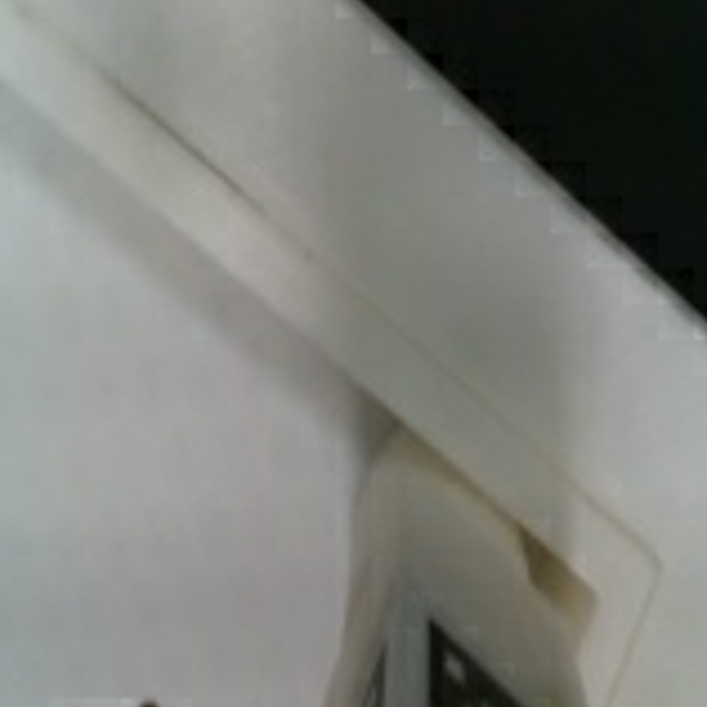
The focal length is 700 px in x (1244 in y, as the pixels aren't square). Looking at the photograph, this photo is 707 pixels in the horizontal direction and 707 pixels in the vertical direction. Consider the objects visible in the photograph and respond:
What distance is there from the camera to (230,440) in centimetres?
13.9

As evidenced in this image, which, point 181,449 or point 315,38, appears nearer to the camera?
point 315,38

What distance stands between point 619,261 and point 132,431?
3.60 inches

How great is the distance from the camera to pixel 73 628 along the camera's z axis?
14.8cm

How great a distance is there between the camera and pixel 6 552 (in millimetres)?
146

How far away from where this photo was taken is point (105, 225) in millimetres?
135

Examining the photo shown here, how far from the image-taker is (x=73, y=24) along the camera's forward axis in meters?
0.10

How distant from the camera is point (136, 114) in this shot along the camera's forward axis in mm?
105

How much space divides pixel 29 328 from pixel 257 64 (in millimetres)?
63

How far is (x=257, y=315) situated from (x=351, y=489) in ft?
0.09

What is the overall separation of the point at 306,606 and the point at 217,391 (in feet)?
0.10

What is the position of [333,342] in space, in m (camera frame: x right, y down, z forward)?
(-0.003, -0.001, 0.108)

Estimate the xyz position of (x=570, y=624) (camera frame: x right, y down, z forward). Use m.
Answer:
(0.035, 0.025, 0.111)

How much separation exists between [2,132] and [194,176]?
0.05 metres

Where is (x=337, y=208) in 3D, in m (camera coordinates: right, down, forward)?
(-0.002, -0.012, 0.105)

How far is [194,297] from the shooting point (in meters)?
0.14

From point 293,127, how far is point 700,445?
68mm

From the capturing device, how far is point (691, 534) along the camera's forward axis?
108 mm

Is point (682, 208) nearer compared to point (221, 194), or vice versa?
point (221, 194)

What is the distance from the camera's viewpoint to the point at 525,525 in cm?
11.1

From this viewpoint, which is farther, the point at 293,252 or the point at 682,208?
the point at 682,208
